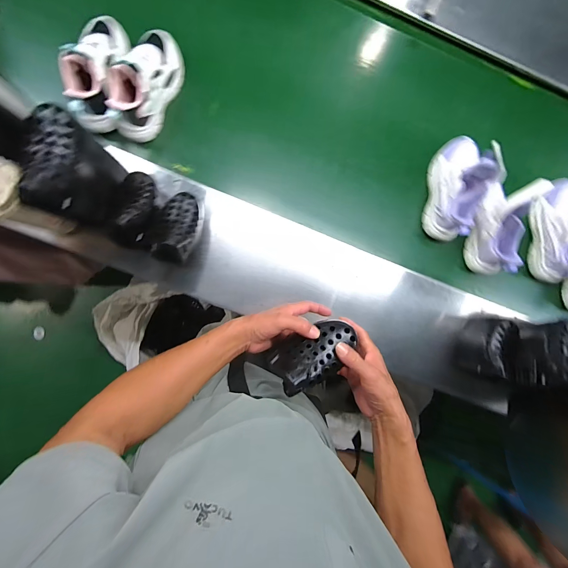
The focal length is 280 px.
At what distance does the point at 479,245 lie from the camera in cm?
64.5

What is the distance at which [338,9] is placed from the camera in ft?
2.228

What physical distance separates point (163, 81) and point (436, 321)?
2.668ft

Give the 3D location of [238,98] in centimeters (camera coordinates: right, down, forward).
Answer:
(-10.6, -43.6, 65.9)

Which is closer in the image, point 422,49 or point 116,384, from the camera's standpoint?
point 116,384

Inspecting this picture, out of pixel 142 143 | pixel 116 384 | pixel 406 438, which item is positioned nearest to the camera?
pixel 116 384

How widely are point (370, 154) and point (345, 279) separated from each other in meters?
0.315

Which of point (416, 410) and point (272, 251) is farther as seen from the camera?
point (416, 410)

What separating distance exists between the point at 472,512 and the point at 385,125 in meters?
1.662

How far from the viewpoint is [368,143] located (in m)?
0.682

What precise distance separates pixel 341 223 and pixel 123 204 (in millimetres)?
498

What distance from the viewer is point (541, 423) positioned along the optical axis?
2.550 feet

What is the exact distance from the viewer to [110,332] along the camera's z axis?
1195 mm

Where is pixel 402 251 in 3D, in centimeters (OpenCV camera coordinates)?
(30.4, -8.2, 71.7)

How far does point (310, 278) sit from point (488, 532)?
4.776ft

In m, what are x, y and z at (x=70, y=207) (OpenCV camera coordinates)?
(-0.319, -0.115, 0.420)

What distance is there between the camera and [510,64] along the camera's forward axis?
69.1cm

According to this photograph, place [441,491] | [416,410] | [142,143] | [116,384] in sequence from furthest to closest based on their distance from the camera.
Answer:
[441,491] > [416,410] > [142,143] > [116,384]

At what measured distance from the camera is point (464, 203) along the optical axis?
25.23 inches

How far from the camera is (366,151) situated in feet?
2.238

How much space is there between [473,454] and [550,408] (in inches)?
16.88

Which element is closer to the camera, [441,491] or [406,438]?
[406,438]

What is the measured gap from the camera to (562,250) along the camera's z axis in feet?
2.088
